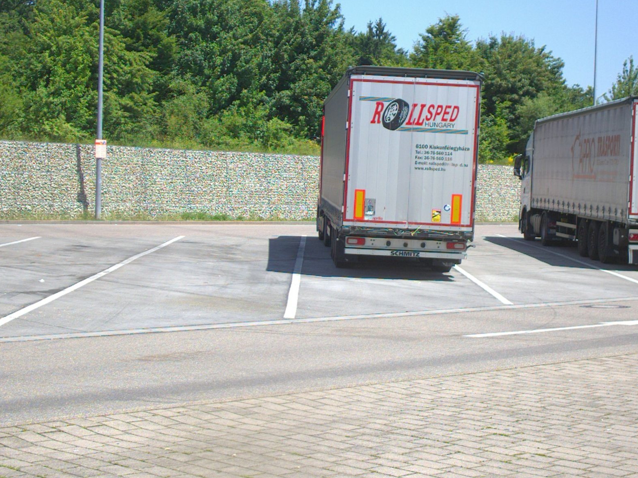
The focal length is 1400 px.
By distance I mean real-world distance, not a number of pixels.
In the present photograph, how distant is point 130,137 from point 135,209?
3813 millimetres

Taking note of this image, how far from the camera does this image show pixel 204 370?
12.6m

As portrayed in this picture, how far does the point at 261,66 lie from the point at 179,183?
27.2 ft

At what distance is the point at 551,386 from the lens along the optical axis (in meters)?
11.0

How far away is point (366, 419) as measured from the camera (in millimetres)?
9131

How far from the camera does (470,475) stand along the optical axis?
24.6 ft

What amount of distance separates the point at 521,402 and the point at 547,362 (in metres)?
3.53

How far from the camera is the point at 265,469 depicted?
7.40 meters

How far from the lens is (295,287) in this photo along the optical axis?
2377 cm

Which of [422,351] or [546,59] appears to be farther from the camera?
[546,59]

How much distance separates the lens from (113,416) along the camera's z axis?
8.78 m

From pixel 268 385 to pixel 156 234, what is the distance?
2901 cm

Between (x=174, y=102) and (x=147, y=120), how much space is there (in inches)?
103

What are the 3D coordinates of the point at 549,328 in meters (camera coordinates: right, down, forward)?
(2.97, 1.14, 18.00)

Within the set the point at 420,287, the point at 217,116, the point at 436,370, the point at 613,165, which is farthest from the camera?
the point at 217,116

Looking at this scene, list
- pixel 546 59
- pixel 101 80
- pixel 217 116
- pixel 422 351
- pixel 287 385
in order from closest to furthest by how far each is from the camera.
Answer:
pixel 287 385
pixel 422 351
pixel 101 80
pixel 217 116
pixel 546 59

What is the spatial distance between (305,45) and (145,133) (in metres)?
10.5

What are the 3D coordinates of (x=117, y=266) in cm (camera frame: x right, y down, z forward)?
(-384, 53, 2664)

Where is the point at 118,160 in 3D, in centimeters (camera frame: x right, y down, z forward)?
(-706, -276, 4920)

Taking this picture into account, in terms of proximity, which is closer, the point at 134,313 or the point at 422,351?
the point at 422,351

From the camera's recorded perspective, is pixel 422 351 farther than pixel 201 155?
No

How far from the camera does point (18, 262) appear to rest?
26931 millimetres

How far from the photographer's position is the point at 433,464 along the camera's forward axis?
25.2 feet
